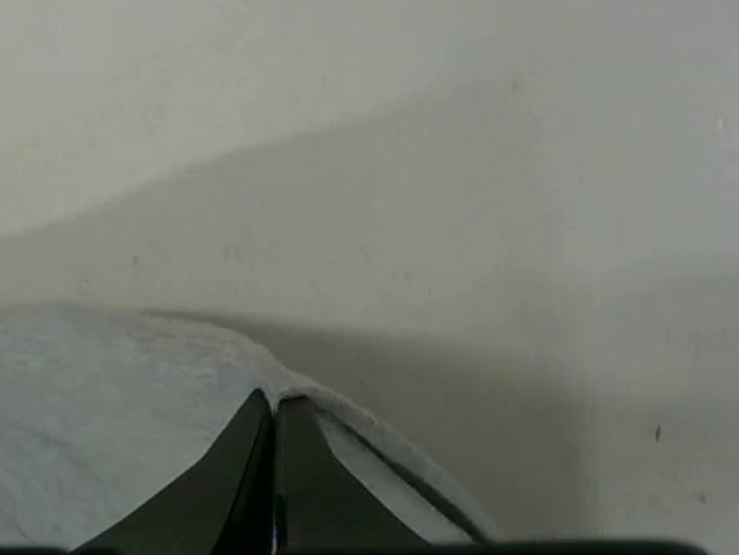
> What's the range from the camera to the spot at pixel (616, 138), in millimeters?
237
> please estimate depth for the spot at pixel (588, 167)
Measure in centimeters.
24.1
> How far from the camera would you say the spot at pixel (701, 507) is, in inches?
8.9
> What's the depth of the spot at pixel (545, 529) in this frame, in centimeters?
25.1
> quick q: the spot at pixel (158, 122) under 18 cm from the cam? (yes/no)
No.
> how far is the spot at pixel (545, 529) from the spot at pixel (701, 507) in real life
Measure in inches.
1.9
